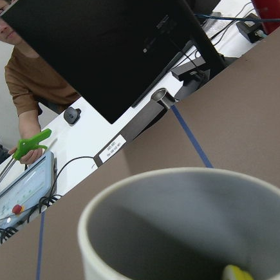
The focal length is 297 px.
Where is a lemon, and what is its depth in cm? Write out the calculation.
Location: (237, 275)
Endpoints: (222, 274), (249, 274)
Size in pixels = 249 − 222 = 27 px
Actual size ≈ 1.1 cm
Distance from the camera = focal length × actual size ÷ size in pixels = 297 × 1.1 ÷ 27 = 12.1 cm
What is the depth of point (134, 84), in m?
0.703
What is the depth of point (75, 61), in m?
0.608
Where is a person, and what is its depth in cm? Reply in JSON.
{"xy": [28, 84], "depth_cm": 144.2}
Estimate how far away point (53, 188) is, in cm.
93.3
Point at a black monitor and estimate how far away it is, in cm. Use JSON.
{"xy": [118, 33], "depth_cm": 64.0}
